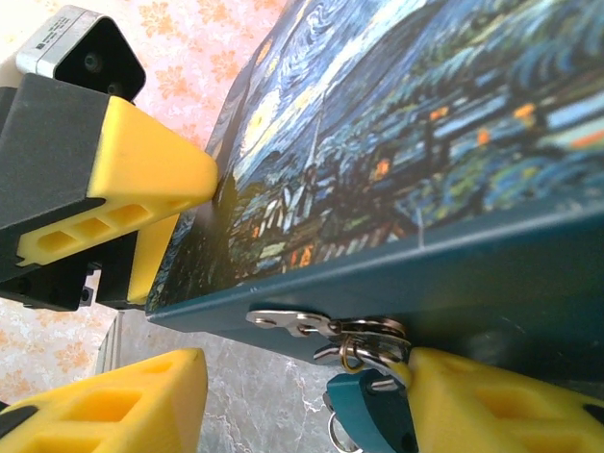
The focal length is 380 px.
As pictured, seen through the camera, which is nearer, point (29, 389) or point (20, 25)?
point (20, 25)

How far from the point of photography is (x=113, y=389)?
0.238 ft

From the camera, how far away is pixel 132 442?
57mm

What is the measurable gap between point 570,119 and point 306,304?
1.85 inches

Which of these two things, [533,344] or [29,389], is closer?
[533,344]

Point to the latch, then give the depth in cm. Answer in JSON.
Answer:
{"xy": [292, 323], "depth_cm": 7.4}

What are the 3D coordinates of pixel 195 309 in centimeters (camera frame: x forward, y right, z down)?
(9.3, -2.6, 2.0)

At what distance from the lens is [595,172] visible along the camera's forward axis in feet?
0.095

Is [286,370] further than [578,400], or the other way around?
[286,370]

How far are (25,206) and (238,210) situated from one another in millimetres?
57

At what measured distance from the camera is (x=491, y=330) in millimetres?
67

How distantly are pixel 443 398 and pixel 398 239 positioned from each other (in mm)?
44

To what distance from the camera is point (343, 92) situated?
7.3 cm

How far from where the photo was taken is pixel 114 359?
52.1 cm

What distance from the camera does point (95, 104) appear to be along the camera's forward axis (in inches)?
4.39

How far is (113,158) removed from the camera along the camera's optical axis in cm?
10.5

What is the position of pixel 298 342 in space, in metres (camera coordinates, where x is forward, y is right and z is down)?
(0.107, -0.001, 0.033)

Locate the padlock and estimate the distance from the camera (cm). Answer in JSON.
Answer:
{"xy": [364, 419], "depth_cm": 9.7}

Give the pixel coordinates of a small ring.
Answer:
[339, 439]

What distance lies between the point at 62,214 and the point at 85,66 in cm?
9.7
